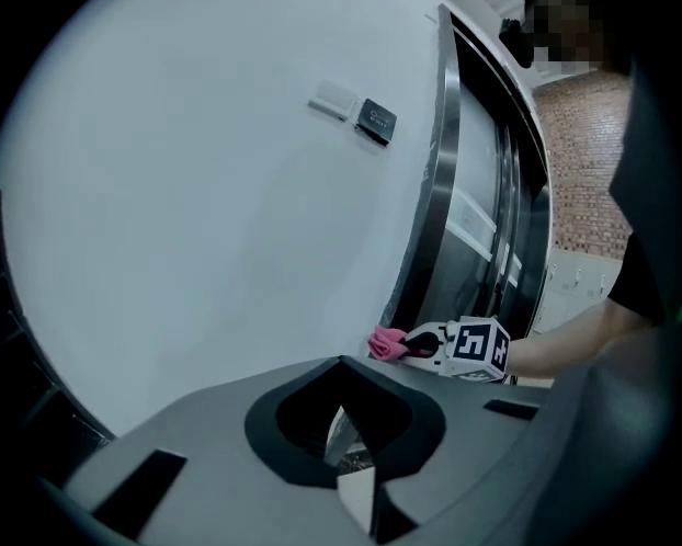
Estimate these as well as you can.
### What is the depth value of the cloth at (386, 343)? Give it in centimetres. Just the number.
29.5

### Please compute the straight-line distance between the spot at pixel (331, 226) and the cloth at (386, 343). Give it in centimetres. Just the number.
24.2

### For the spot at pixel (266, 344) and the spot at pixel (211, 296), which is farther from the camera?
spot at pixel (266, 344)

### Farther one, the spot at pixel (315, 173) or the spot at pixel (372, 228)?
spot at pixel (372, 228)

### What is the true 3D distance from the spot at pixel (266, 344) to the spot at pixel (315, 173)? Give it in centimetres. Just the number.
32.8

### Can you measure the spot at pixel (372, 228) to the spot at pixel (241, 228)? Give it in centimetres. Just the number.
23.7

